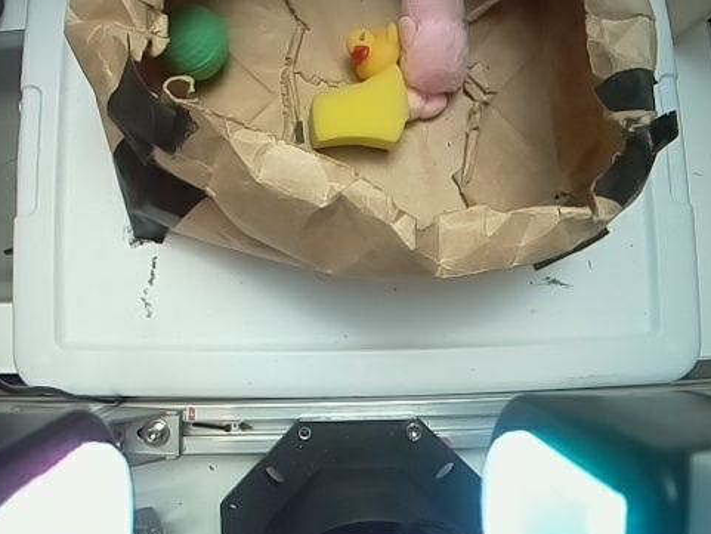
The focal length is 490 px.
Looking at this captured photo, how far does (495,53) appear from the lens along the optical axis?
0.306 meters

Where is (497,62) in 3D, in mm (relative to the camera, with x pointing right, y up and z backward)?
(87, 125, -306)

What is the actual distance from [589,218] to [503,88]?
0.431 ft

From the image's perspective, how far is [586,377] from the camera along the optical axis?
11.94 inches

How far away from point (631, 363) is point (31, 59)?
1.376ft

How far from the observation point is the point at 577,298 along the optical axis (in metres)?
0.307

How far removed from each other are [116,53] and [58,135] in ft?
0.417

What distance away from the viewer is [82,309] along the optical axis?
273mm

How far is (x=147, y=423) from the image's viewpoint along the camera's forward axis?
274mm

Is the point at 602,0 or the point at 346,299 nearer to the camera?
the point at 602,0

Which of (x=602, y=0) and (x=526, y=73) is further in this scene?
(x=526, y=73)

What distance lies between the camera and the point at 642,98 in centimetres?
20.4

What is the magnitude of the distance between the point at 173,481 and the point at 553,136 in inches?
12.09

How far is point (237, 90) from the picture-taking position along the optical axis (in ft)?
0.935

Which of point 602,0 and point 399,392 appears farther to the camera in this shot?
point 399,392

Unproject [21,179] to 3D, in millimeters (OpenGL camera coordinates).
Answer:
(-206, 55, -274)

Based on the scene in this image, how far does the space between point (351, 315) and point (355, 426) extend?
0.206 feet

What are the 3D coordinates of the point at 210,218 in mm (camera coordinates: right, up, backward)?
(-76, 26, -254)

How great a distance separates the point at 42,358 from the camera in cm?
26.7

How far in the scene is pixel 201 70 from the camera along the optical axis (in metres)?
0.273

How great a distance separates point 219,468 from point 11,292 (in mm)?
167
